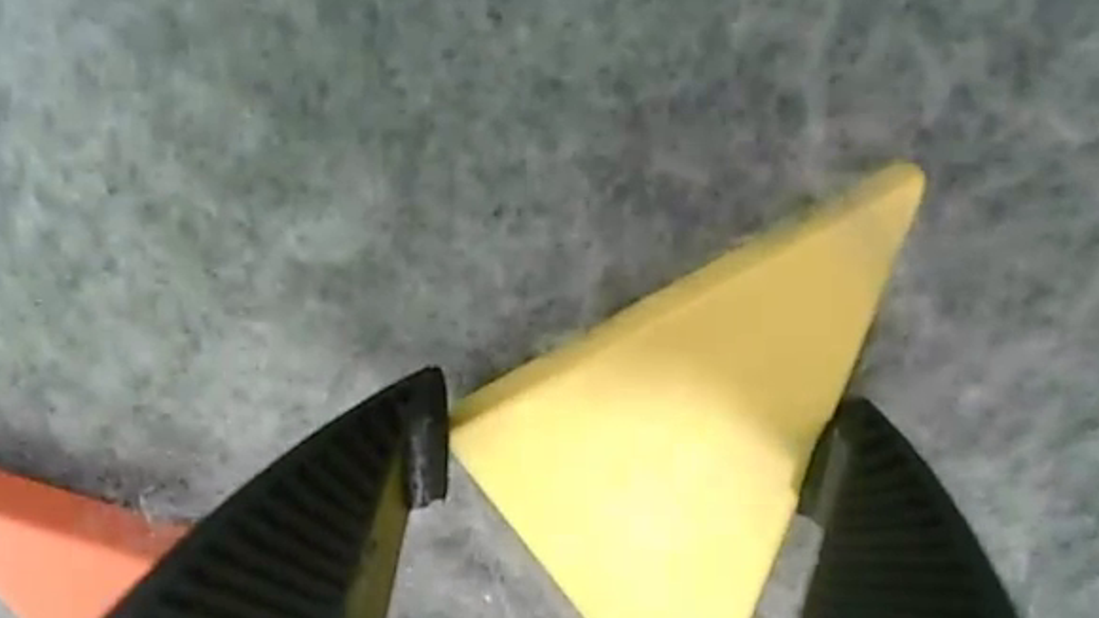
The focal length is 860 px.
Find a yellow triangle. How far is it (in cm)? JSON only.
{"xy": [643, 452], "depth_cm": 11.8}
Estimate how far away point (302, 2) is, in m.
0.105
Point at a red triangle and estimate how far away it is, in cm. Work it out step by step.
Position in the image: (54, 550)
Edges: (9, 607), (46, 485)
Size in the image = √((46 − 9)² + (607 − 485)²) = 127 px
Physical size ≈ 2.1 cm
Depth = focal length × physical size / size in the image = 860 × 2.1 / 127 = 14.2 cm
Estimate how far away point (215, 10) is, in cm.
10.7
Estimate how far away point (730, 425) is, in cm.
11.5
